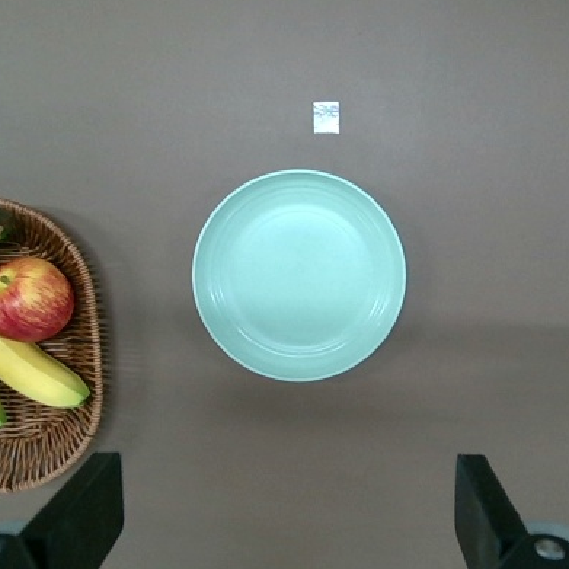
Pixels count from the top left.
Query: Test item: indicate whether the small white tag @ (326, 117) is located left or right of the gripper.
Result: Right
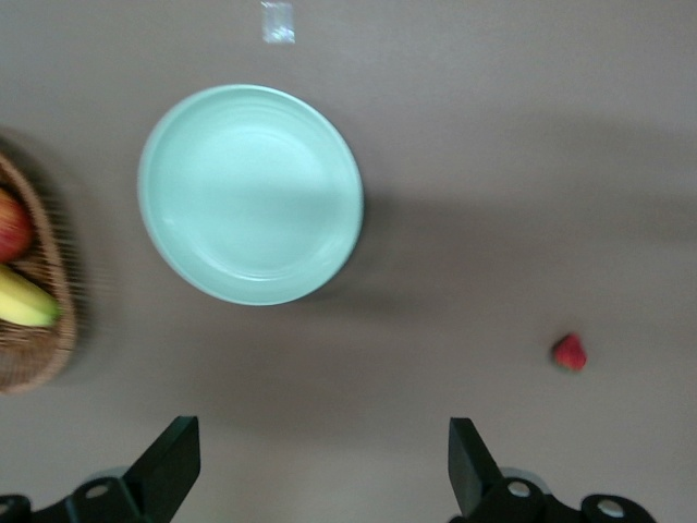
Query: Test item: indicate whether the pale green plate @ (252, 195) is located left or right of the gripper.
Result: Left
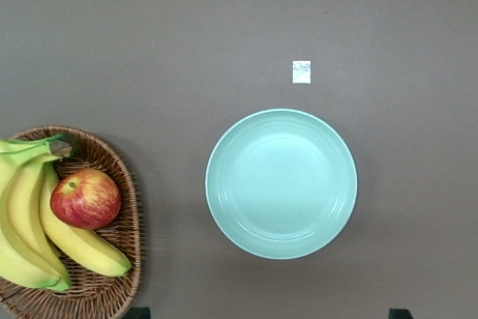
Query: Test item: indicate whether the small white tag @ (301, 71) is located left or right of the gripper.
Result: Right
